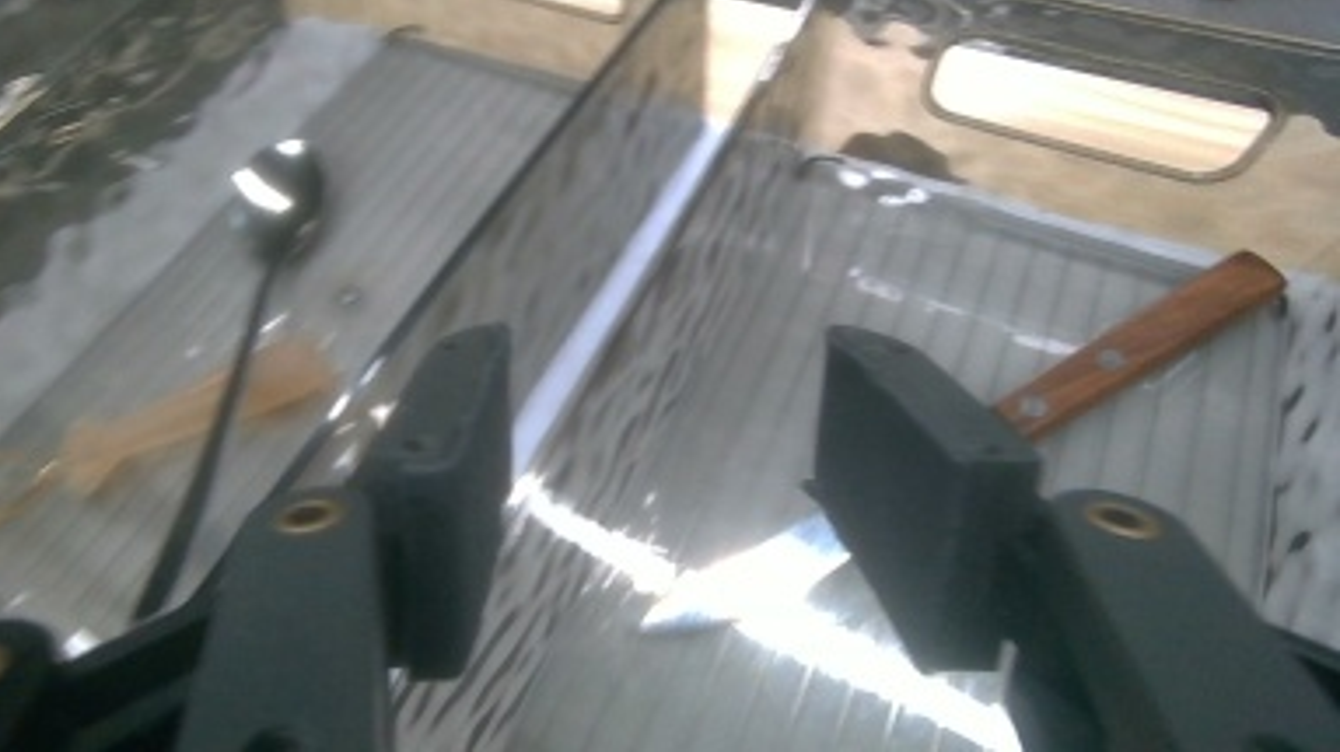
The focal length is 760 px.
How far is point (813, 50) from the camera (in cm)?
22.7
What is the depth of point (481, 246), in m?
0.173
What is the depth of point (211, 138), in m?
0.274
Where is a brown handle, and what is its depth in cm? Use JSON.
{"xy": [1240, 285], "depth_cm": 21.4}
